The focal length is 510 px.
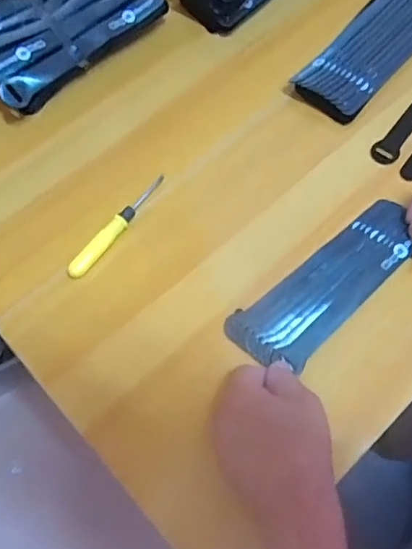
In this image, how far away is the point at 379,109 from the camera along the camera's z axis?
515 millimetres

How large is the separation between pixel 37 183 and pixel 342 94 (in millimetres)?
318

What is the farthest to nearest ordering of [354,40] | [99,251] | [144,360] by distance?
[354,40], [99,251], [144,360]

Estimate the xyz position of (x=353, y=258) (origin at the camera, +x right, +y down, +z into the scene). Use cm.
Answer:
(13.5, -1.5, 45.3)

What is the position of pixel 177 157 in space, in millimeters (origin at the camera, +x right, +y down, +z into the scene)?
(-28, -123, 552)

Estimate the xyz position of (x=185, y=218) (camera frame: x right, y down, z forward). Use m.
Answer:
(-0.018, -0.053, 0.494)

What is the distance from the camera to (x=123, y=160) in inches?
21.34

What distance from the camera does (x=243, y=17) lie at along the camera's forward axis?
58.6cm

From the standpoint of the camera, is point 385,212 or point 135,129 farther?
point 135,129

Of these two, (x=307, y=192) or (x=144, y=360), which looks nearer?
(x=144, y=360)

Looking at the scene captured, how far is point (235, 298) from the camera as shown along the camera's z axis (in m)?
0.452

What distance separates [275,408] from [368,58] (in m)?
0.396

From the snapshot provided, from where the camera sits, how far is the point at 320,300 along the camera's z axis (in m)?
0.439

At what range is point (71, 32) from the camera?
544mm

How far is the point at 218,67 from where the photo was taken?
588mm

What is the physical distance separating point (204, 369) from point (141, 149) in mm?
253

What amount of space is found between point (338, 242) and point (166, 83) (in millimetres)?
266

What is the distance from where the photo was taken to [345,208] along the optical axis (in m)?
0.489

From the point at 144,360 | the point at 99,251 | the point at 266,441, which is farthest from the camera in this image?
the point at 99,251

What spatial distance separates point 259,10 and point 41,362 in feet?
1.488

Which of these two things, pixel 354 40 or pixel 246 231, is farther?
pixel 354 40

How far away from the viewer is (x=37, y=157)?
0.543 m

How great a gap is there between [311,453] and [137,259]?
0.781 feet
